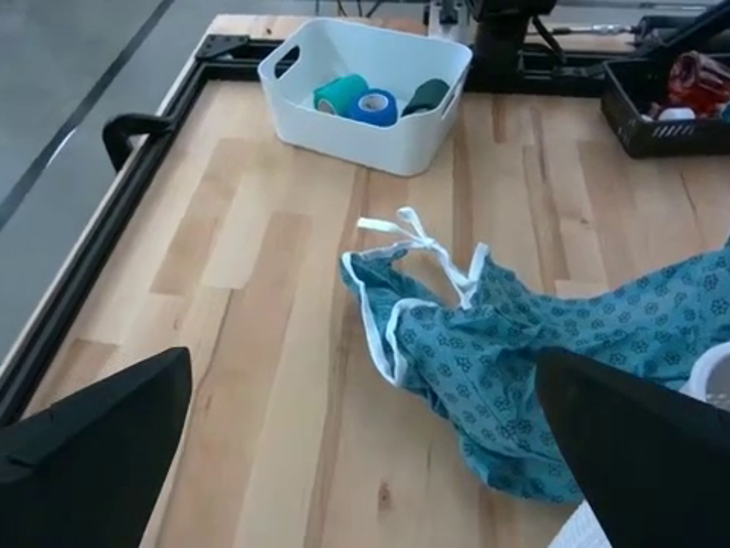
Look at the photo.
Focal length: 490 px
* **the white bin located at <355, 137> fingertip range:** 41.3 cm
* **fingertips to the rolls located at <361, 104> along approach axis:** 43.1 cm
